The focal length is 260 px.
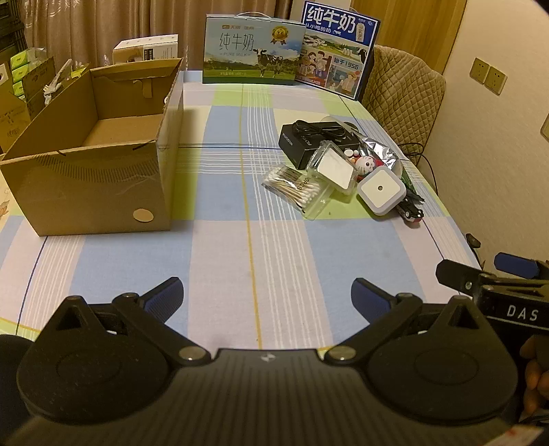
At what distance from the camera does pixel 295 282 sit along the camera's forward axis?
0.925 ft

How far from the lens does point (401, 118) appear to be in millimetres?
868

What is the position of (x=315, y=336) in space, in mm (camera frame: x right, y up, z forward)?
(48, -122, 241)

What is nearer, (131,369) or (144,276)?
(131,369)

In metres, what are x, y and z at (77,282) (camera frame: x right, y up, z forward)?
(-0.222, -0.075, 0.229)

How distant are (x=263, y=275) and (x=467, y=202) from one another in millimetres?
937

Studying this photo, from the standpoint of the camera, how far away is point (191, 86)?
0.622 meters

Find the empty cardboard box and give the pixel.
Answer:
(103, 144)

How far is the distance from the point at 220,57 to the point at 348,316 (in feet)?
2.220

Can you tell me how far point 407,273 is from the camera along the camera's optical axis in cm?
30.9

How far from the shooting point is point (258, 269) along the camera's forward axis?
0.287 metres

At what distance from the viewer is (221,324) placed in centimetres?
23.8

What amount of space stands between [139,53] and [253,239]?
0.590 m

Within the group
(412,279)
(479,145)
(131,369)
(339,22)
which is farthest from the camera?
(479,145)

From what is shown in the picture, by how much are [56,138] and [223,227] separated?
1.054ft

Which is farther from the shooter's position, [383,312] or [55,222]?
[55,222]

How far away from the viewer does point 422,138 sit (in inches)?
37.28

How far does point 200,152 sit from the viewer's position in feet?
1.394
